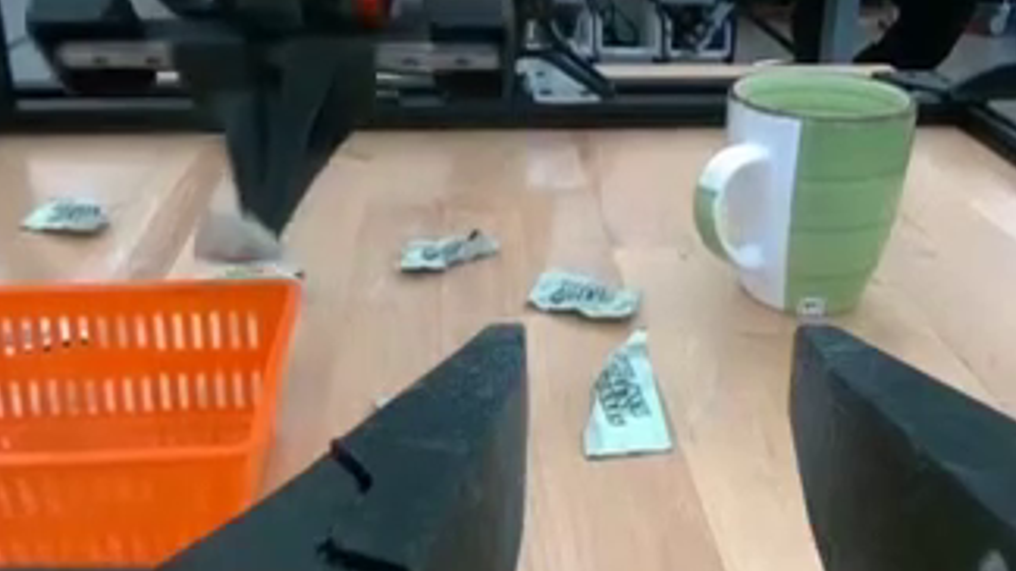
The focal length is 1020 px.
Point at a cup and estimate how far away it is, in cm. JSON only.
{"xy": [807, 174], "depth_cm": 45.4}
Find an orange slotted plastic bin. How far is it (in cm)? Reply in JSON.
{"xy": [26, 425], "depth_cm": 38.8}
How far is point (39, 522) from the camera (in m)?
0.294
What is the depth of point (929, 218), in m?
0.610
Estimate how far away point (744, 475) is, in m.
0.379
